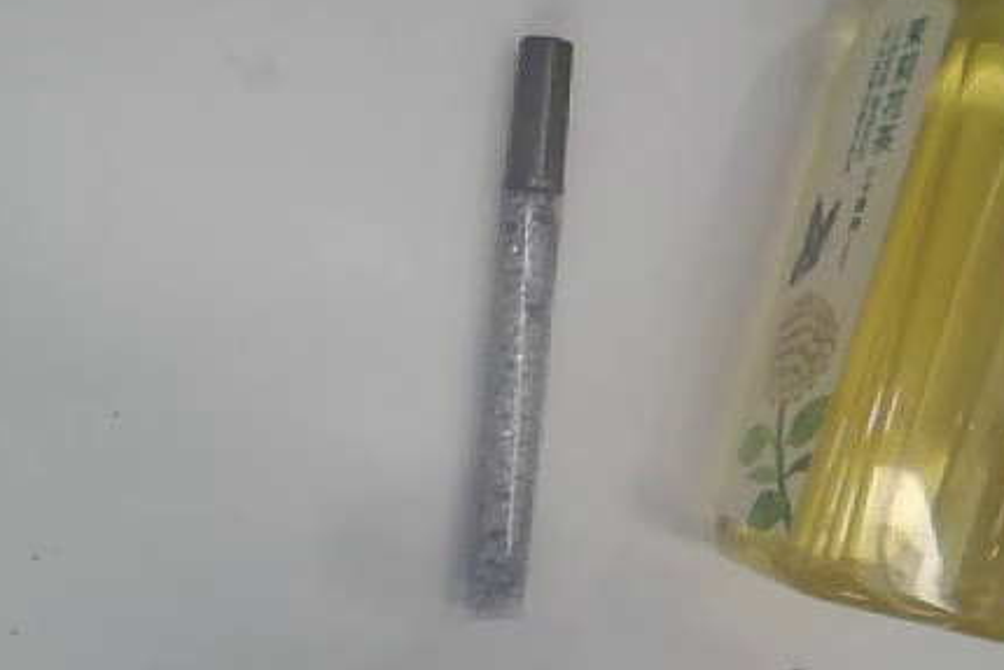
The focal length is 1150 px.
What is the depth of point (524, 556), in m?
0.262
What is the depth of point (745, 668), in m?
0.287
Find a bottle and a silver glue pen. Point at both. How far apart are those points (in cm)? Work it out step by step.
Bottle: at (998, 136), depth ≈ 22.4 cm
Silver glue pen: at (542, 89), depth ≈ 24.7 cm
Gap in the image plane ≈ 8.9 cm
Depth gap = 24.7 - 22.4 = 2.3 cm
Distance = sqrt(gap in the image plane^2 + depth gap^2) = sqrt(8.9^2 + 2.3^2) = 9.2 cm
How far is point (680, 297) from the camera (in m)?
0.271
